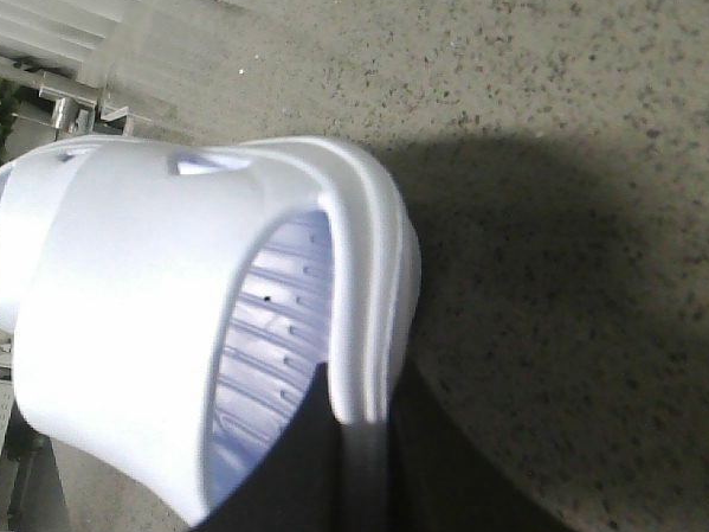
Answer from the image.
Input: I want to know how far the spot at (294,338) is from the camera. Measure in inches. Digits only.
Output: 5.7
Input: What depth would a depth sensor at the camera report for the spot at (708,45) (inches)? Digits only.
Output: 5.7
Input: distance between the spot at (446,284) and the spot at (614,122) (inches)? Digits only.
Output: 3.0
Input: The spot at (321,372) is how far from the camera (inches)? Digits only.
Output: 4.2
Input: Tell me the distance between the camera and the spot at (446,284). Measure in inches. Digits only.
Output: 8.1
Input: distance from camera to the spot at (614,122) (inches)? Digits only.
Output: 6.4
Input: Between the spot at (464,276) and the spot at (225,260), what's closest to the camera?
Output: spot at (225,260)
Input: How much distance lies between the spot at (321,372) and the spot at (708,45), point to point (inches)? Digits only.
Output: 5.0
